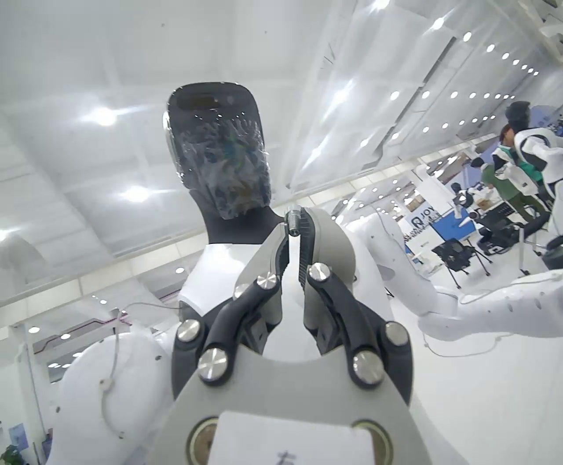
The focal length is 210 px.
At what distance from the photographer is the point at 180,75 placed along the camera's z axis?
8.693 feet

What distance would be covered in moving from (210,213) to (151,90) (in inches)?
126.57

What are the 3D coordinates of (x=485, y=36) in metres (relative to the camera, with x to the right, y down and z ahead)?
(3.991, -3.762, 3.886)

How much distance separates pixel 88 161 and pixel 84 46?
4.753 ft

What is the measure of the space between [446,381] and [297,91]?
4.143 meters

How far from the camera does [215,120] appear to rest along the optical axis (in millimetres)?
315

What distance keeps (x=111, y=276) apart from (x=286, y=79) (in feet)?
15.635

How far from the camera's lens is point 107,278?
3.802 meters

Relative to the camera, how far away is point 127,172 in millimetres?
3117

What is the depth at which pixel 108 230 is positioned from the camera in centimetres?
368.2

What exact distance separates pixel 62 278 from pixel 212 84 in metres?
5.458

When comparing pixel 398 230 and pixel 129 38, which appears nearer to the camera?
pixel 398 230

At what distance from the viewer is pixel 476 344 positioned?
1776 mm

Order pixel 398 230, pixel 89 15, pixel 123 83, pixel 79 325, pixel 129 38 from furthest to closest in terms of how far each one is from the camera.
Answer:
1. pixel 79 325
2. pixel 123 83
3. pixel 129 38
4. pixel 89 15
5. pixel 398 230

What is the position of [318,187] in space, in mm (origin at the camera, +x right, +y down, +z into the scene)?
(804, -863, 5407)

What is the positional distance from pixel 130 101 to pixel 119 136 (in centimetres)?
53.5

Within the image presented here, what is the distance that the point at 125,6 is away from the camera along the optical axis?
1.923 m

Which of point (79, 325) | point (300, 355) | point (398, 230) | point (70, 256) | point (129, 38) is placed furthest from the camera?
point (79, 325)

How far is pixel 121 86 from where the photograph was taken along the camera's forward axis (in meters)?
2.391

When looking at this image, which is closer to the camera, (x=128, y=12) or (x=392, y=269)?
(x=392, y=269)

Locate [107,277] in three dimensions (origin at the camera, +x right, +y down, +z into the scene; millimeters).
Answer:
(-3464, 1067, 3810)

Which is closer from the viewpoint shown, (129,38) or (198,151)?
(198,151)

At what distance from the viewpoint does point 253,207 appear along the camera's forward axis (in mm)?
354
